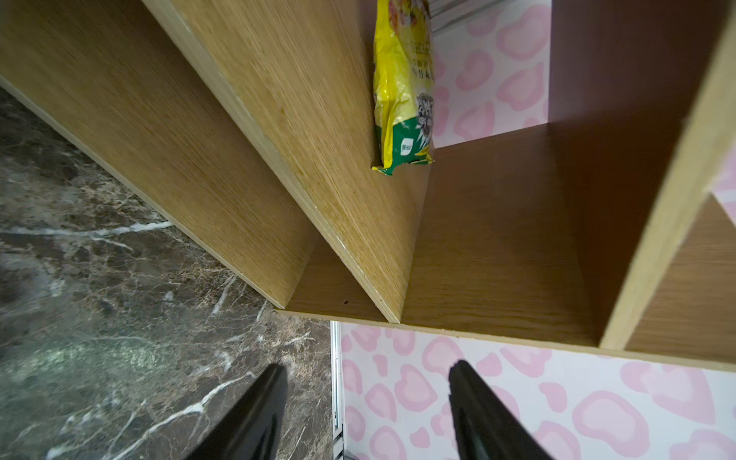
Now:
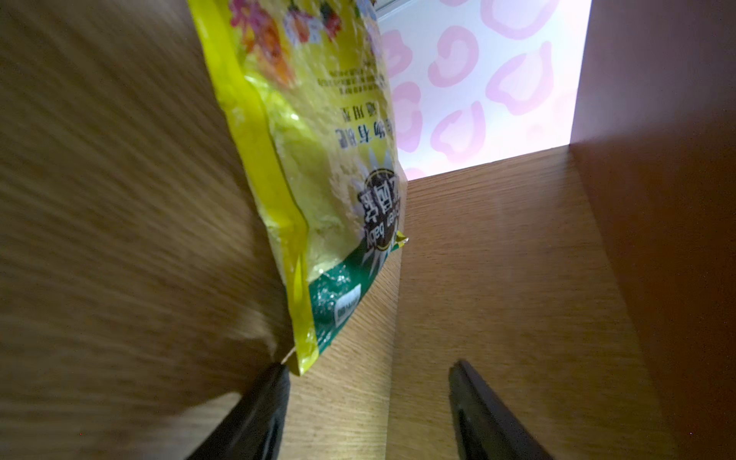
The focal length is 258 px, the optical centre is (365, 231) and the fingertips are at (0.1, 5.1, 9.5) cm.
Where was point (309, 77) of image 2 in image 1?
[403, 40]
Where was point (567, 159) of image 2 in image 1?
[545, 131]
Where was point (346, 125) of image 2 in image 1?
[414, 66]
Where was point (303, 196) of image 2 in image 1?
[398, 82]
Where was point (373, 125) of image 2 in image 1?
[425, 71]
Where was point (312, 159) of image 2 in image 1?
[404, 66]
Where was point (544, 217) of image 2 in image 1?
[523, 162]
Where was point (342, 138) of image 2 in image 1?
[411, 68]
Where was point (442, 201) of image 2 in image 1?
[458, 158]
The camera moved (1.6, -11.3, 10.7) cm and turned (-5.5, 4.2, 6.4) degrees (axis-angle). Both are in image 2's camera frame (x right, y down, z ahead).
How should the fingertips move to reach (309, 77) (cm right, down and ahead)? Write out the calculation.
In image 1: (403, 40)
Lens distortion: small, but non-square pixels can throw off triangulation
Depth by eye ~ 7.6 cm
Right of the camera ~ -1.7 cm
Down from the camera ~ -4.2 cm
Offset = (right, down, depth) - fingertips = (-1.7, -4.2, 7.6) - (0.1, 5.1, 9.5) = (-1.8, -9.3, -1.9) cm
Between the fingers? no
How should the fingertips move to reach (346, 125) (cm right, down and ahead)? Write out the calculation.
In image 1: (414, 66)
Lens distortion: small, but non-square pixels can throw off triangulation
Depth by eye ~ 9.0 cm
Right of the camera ~ -0.7 cm
Down from the camera ~ -3.4 cm
Offset = (right, down, depth) - fingertips = (-0.7, -3.4, 9.0) - (0.1, 5.1, 9.5) = (-0.8, -8.5, -0.5) cm
Between the fingers? no
